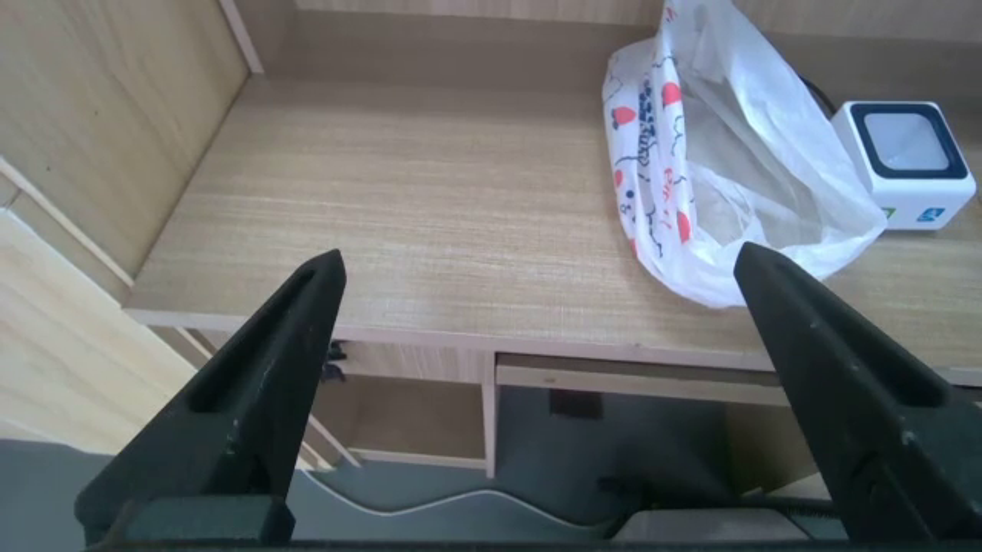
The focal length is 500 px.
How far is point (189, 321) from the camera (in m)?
0.435
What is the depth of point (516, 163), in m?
0.527
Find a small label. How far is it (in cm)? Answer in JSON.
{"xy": [932, 213], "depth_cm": 46.6}
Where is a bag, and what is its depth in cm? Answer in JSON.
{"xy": [734, 169], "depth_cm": 51.1}
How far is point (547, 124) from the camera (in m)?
0.561
